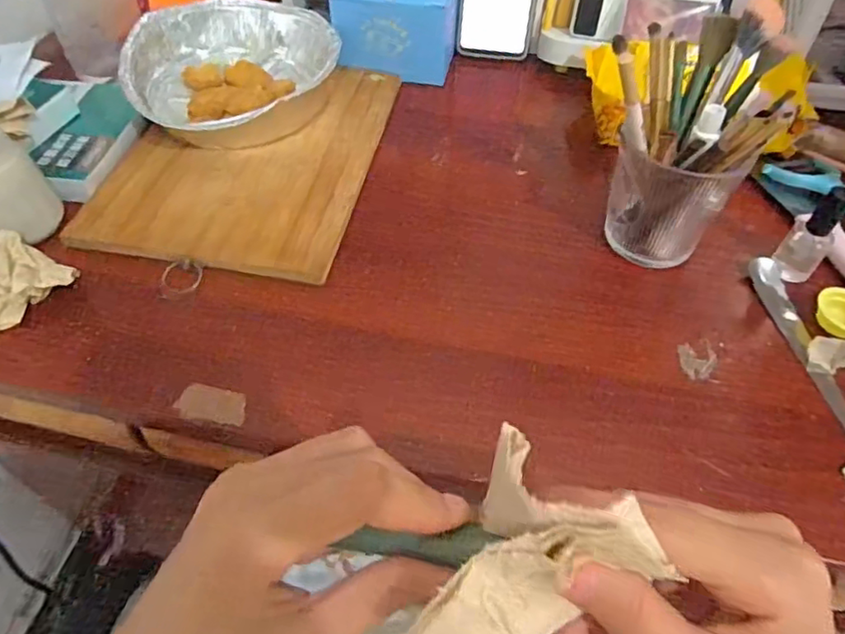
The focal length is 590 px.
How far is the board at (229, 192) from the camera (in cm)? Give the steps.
Edges: (60, 236), (398, 81)
Actual span ~ 32.9 cm
Apparent span = sqrt((398 - 60)**2 + (236 - 81)**2) = 372 px
Depth = focal length * actual span / apparent span = 590 * 32.9 / 372 = 52.2 cm
